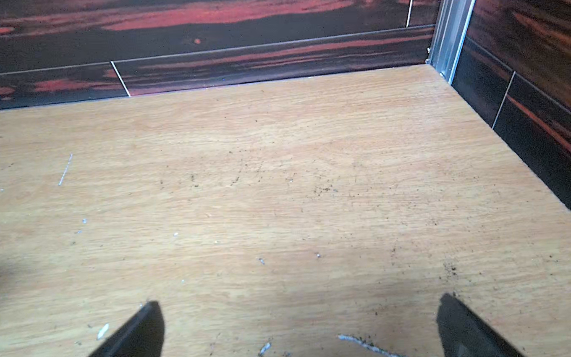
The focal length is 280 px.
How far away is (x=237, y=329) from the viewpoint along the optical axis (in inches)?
7.52

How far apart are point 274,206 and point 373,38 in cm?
30.2

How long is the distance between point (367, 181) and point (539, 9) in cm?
24.5

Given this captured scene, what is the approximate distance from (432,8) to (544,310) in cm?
36.9

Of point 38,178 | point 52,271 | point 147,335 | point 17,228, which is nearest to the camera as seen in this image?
point 147,335

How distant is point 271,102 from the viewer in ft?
1.275

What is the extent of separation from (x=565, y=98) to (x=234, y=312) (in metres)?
0.346

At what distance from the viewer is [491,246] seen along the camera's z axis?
212mm

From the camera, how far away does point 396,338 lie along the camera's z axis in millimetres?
178

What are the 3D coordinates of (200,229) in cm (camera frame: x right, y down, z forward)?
(-7.2, 3.9, 24.8)

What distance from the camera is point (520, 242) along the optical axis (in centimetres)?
21.2

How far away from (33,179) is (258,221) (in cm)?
26.4

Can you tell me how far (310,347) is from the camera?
18.0 cm

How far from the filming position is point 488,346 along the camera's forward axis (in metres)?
0.074

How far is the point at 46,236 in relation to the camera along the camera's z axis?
26.0cm

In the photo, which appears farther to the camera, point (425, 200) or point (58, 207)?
point (58, 207)

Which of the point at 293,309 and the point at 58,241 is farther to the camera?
the point at 58,241

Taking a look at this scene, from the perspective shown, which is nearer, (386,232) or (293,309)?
(293,309)

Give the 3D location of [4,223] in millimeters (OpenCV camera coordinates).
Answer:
(-262, 37, 275)

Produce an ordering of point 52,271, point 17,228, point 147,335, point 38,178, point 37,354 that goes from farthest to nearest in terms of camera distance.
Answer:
point 38,178 > point 17,228 > point 52,271 > point 37,354 > point 147,335

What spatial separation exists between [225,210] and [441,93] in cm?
31.8

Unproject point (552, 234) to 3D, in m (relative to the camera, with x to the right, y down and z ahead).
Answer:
(0.205, 0.040, 0.214)

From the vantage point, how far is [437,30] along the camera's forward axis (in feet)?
1.301
